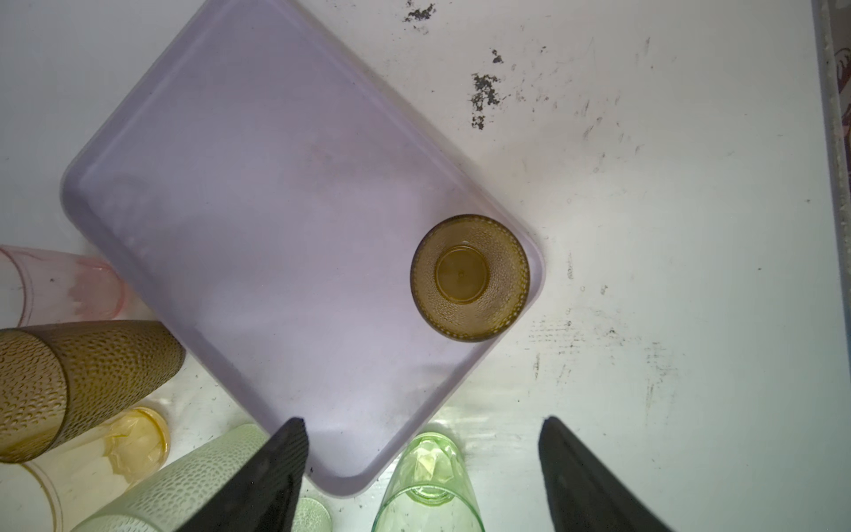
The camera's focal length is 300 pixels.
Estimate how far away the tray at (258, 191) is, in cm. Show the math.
Physical span ≈ 38.9 cm
Opposite edges: (140, 81), (453, 389)
Span in the image = sqrt((453 - 140)^2 + (389 - 81)^2) = 439 px
Depth = focal length * physical span / span in the image = 300 * 38.9 / 439 = 26.6 cm
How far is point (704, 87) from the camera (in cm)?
25.7
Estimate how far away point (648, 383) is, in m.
0.26
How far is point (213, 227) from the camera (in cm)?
27.4
